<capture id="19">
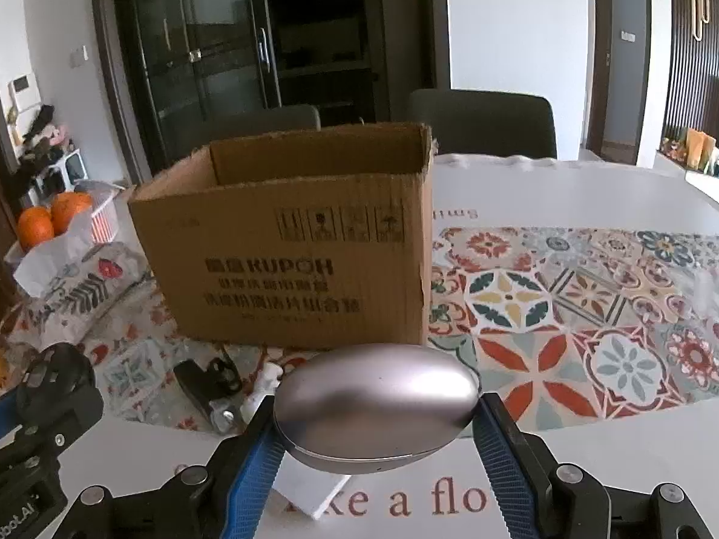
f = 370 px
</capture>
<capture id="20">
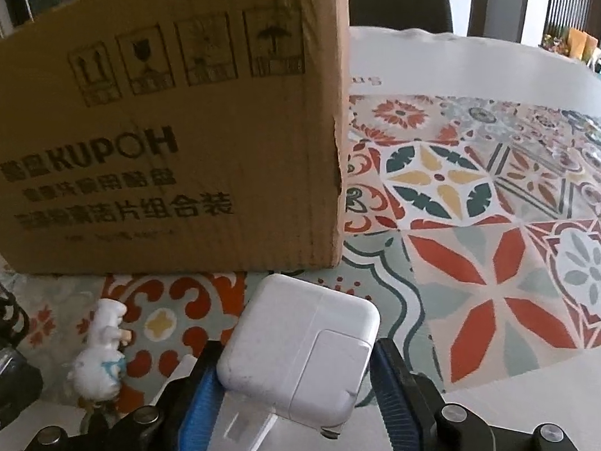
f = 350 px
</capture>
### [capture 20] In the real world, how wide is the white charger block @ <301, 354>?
4.1 centimeters

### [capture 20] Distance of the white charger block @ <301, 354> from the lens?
9.9 centimeters

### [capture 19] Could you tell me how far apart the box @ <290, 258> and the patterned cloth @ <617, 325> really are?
29.7 centimeters

